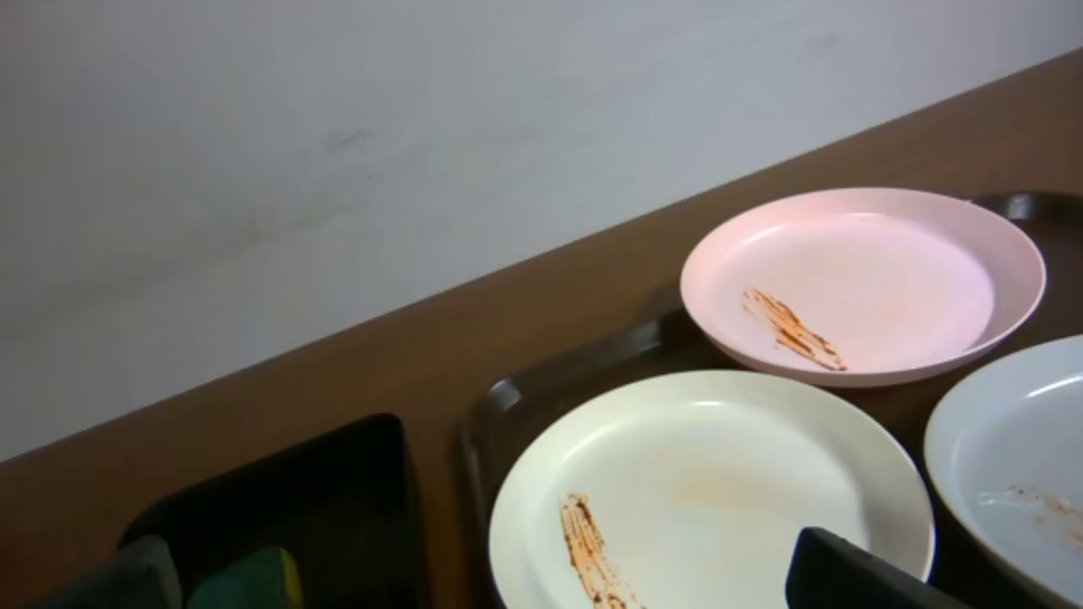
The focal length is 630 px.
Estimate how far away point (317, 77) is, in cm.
53.7
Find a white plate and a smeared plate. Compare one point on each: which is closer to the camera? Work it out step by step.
White plate: at (719, 460), depth ~ 31.9 cm
Smeared plate: at (859, 287), depth ~ 40.1 cm
Depths: 31.9 < 40.1
Closer to the camera: white plate
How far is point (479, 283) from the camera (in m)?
0.62
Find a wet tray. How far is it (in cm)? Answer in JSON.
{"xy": [663, 346], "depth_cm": 42.0}
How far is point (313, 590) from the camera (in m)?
0.34
